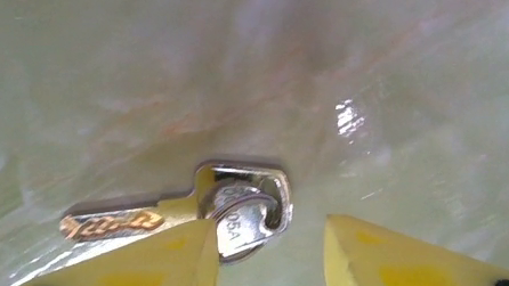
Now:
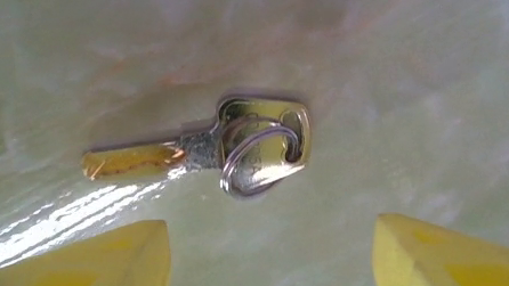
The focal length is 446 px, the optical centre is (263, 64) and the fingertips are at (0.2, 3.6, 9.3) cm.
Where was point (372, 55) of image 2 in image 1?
[381, 93]
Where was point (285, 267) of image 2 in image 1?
out of view
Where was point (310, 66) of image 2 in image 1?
[317, 108]
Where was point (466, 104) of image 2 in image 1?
[489, 139]
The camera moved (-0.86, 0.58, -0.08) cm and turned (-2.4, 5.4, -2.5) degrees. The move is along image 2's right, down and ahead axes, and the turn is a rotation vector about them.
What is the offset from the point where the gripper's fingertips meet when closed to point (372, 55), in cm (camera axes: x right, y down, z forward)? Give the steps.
Match in image 1: (381, 93)
Lens distortion: small
Without the rotation = (381, 93) rotated by (2.4, -5.4, 2.5) degrees = (336, 78)
Disparity in x = 336 - 372 = -36 px
Pixels from centre = 336 - 263 = 73 px
Depth = (focal length * move right - pixels from centre * move ahead) / disparity = (446 * (-0.86) - 73 * (-0.08)) / (-36) = (-383.56 - (-5.84)) / (-36) = -377.72 / (-36) = 10.5 cm
Right of the camera = (x - centre x) * depth / focal length = (372 - 263) * 10.5 / 446 = 2.6 cm
Down from the camera = (y - centre y) * depth / focal length = (55 - 64) * 10.5 / 446 = -0.2 cm
Offset = (right, down, depth) - fingertips = (2.6, -0.2, 10.5) - (0.2, 3.6, 9.3) = (2.4, -3.8, 1.2) cm
Between the fingers? no
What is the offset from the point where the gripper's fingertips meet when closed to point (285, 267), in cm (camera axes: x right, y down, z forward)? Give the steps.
Match in image 1: out of view, so can't triangulate
Estimated depth ≈ 12.5 cm
Right of the camera = (x - centre x) * depth / focal length = (285 - 263) * 12.5 / 446 = 0.6 cm
Down from the camera = (y - centre y) * depth / focal length = (267 - 64) * 12.5 / 446 = 5.7 cm
Offset = (right, down, depth) - fingertips = (0.6, 5.7, 12.5) - (0.2, 3.6, 9.3) = (0.4, 2.1, 3.2) cm
Between the fingers? no
